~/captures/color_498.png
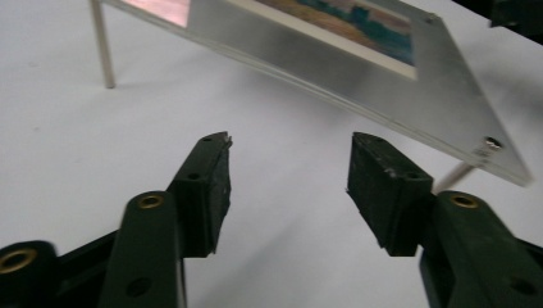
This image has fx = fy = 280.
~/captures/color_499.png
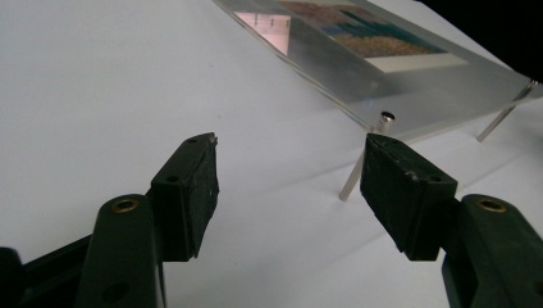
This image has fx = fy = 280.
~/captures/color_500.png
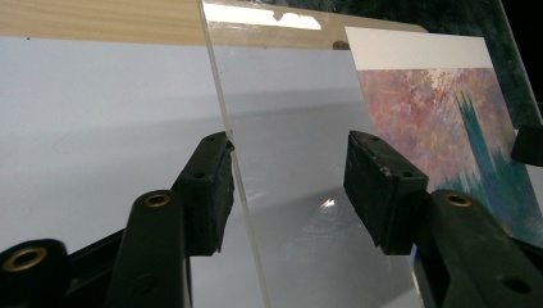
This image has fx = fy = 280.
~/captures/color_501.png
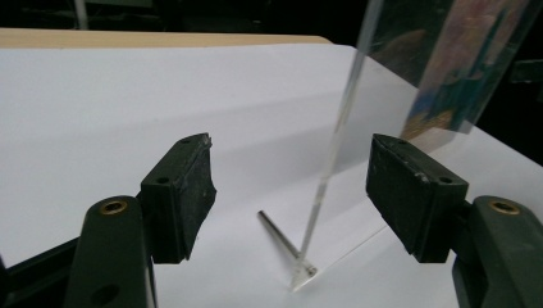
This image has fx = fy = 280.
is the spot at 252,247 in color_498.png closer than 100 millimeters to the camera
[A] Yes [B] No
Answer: B
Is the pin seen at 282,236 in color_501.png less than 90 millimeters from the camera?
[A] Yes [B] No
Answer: B
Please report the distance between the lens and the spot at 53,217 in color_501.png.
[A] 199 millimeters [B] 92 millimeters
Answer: A
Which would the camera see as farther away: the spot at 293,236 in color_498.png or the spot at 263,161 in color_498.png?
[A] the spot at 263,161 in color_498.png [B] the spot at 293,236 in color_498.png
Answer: A
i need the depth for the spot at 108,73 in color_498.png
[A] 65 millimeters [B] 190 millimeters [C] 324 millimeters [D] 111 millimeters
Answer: B
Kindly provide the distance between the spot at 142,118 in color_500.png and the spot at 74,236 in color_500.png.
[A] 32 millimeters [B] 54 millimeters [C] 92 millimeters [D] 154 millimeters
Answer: C
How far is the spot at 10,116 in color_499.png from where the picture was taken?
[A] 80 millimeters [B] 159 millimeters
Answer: B
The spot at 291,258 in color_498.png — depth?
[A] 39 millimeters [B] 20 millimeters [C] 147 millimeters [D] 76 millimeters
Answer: C
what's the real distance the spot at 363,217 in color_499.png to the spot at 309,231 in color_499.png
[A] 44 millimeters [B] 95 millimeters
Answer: A
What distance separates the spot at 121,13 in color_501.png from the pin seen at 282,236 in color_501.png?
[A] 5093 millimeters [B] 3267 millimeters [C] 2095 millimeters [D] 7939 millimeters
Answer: C
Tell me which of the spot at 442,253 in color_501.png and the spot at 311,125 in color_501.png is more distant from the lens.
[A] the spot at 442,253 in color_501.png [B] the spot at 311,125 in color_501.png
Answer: B
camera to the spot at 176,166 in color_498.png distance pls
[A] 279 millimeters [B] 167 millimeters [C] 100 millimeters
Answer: B
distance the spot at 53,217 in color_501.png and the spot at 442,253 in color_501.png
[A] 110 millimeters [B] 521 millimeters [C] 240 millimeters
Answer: C
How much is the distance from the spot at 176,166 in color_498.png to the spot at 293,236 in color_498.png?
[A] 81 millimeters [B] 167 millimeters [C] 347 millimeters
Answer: A
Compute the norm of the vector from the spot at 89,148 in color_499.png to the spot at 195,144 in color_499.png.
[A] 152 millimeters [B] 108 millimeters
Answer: B
